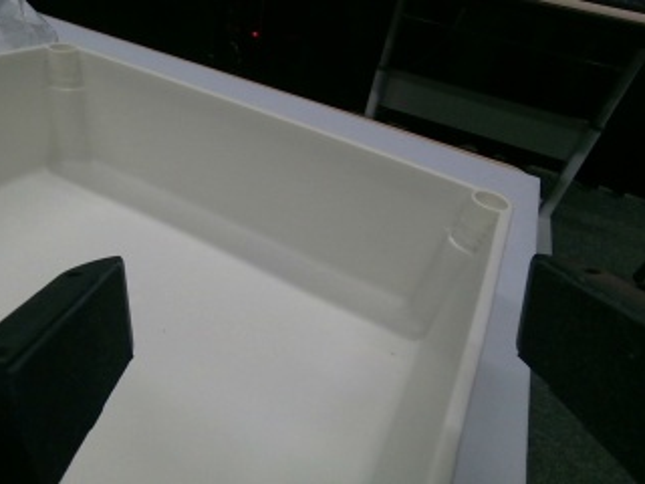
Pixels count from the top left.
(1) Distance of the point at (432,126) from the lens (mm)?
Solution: 2035 mm.
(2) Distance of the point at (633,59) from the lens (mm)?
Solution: 1526 mm.
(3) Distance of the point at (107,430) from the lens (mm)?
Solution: 170 mm.
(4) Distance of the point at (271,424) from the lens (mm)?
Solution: 189 mm.
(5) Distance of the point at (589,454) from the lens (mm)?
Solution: 1019 mm.
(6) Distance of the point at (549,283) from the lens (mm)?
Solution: 89 mm.
